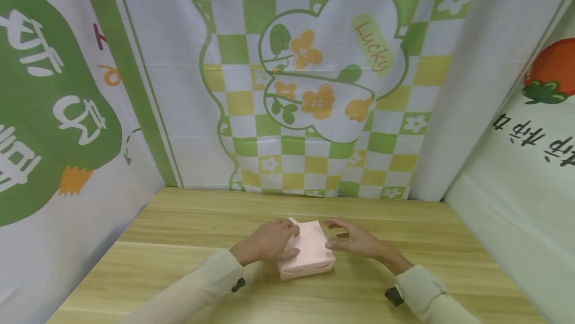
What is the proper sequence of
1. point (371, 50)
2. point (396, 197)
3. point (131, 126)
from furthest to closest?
point (396, 197), point (131, 126), point (371, 50)

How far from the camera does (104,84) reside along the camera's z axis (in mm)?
581

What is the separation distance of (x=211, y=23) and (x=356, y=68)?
345mm

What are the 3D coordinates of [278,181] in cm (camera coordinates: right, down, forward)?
(-1.7, 7.3, 72.8)

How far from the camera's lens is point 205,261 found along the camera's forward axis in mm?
394

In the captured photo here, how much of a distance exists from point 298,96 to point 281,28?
16.9cm

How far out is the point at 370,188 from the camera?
0.74m

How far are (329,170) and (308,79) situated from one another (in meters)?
0.30

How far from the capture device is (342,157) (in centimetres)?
65.0

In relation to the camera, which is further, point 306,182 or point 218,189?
point 218,189

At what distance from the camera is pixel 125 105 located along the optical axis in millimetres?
636

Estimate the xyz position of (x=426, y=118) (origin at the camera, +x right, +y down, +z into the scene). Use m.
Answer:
(0.373, -0.126, 0.566)

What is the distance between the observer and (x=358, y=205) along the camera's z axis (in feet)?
2.33

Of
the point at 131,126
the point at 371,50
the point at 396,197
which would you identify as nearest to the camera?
the point at 371,50

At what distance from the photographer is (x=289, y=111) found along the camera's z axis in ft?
1.97

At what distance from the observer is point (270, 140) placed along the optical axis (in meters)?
0.65

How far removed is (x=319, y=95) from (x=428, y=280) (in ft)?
1.57

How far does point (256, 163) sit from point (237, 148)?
80mm

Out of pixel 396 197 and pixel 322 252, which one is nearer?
pixel 322 252

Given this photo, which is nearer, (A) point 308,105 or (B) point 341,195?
(A) point 308,105

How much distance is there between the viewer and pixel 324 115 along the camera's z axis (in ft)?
1.92

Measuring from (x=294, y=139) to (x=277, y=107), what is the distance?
0.11 metres

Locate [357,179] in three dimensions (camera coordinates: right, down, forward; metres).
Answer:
(0.248, 0.066, 0.729)
